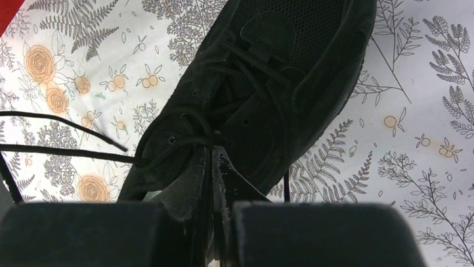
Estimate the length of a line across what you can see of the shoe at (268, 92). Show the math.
Actual span ≈ 9.7 cm
Edge pixels: (198, 48), (325, 128)
Span in pixels = √((325 − 198)² + (128 − 48)²) = 150 px
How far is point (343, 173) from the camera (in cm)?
22.5
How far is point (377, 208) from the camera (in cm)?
3.4
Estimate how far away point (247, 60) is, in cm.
15.5
